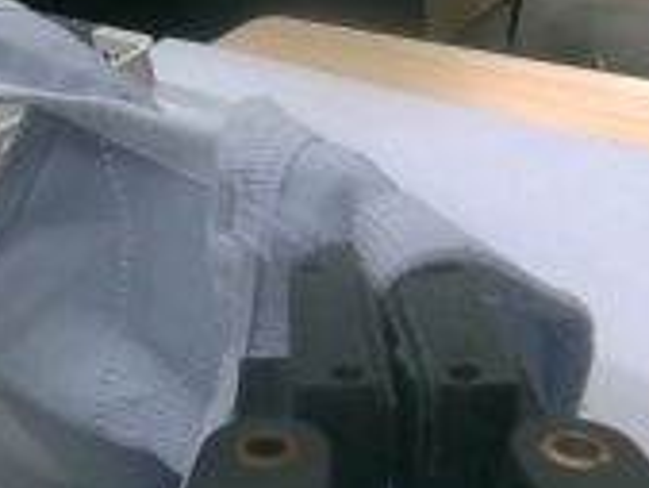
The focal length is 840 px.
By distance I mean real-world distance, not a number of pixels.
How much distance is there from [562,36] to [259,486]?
6.687ft

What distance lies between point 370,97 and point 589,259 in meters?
0.209

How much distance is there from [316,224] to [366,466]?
0.233 ft

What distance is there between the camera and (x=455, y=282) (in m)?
0.100

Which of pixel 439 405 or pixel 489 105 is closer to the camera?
pixel 439 405

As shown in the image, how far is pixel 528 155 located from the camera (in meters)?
0.443

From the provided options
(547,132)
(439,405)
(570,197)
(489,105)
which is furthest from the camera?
(489,105)

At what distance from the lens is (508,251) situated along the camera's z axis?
384mm

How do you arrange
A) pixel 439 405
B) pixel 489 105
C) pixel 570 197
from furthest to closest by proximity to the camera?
pixel 489 105 → pixel 570 197 → pixel 439 405

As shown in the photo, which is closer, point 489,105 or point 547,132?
point 547,132

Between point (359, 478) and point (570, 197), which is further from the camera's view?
point (570, 197)

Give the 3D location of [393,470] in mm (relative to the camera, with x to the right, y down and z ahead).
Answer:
(7, 23, 85)

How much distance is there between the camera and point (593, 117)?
50.3 cm

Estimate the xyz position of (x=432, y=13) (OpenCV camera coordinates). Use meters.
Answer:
(0.242, -0.521, 1.911)

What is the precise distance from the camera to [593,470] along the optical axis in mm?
67

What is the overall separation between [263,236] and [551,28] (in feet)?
6.544

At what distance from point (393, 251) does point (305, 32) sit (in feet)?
1.991

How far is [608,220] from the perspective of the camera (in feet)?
1.272

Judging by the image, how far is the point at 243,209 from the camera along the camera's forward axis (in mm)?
162

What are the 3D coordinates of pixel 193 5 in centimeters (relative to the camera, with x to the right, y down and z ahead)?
(-18.9, -34.4, 120.7)

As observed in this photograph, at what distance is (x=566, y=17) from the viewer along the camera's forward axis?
2.038 metres

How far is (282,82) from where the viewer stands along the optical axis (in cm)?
57.7

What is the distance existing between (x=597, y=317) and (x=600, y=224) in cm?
6.2
